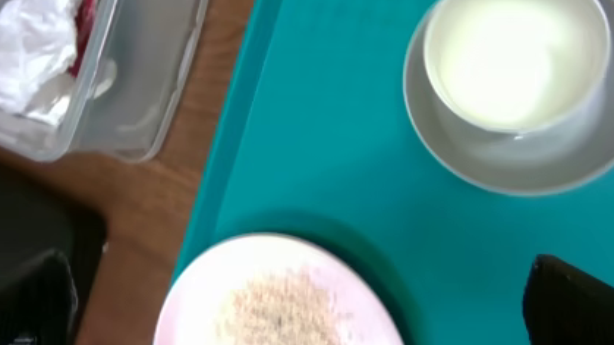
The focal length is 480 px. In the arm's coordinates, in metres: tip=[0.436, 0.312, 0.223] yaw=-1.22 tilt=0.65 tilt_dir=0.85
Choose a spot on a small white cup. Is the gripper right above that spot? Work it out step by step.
Small white cup: pixel (516, 33)
Spot straight below the gripper: (418, 204)
Error right in the picture ≈ 0.056 m
Error up in the picture ≈ 0.083 m
Picture right, in the arm's axes = (cos(yaw), sin(yaw)) = (cos(-1.22), sin(-1.22)) = (0.344, -0.939)
Picture up, in the arm's axes = (-sin(yaw), cos(yaw)) = (0.939, 0.344)
Move = error right × picture right + error up × picture up = 0.056 × (0.344, -0.939) + 0.083 × (0.939, 0.344) = (0.097, -0.024) m
Target = tip + move = (0.436, 0.312) + (0.097, -0.024) = (0.533, 0.288) m
Length of the move = √(0.097² + (-0.024)²) = 0.100 m
Lined up (within 0.02 m)? 0.100 ≥ 0.02, so no
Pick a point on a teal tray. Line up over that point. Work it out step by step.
Teal tray: pixel (324, 173)
Spot straight below the gripper: (418, 204)
Error right in the picture ≈ -0.062 m
Error up in the picture ≈ 0.019 m
Picture right, in the arm's axes = (cos(yaw), sin(yaw)) = (cos(-1.22), sin(-1.22)) = (0.344, -0.939)
Picture up, in the arm's axes = (-sin(yaw), cos(yaw)) = (0.939, 0.344)
Move = error right × picture right + error up × picture up = -0.062 × (0.344, -0.939) + 0.019 × (0.939, 0.344) = (-0.003, 0.065) m
Target = tip + move = (0.436, 0.312) + (-0.003, 0.065) = (0.433, 0.377) m
Length of the move = √((-0.003)² + 0.065²) = 0.065 m
Lined up already (within 0.02 m)? 0.065 ≥ 0.02, so no
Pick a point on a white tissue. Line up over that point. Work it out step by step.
White tissue: pixel (15, 53)
Spot straight below the gripper: (418, 204)
Error right in the picture ≈ -0.316 m
Error up in the picture ≈ 0.115 m
Picture right, in the arm's axes = (cos(yaw), sin(yaw)) = (cos(-1.22), sin(-1.22)) = (0.344, -0.939)
Picture up, in the arm's axes = (-sin(yaw), cos(yaw)) = (0.939, 0.344)
Move = error right × picture right + error up × picture up = -0.316 × (0.344, -0.939) + 0.115 × (0.939, 0.344) = (-0.001, 0.336) m
Target = tip + move = (0.436, 0.312) + (-0.001, 0.336) = (0.435, 0.648) m
Length of the move = √((-0.001)² + 0.336²) = 0.336 m
Lined up already (within 0.02 m)? 0.336 ≥ 0.02, so no
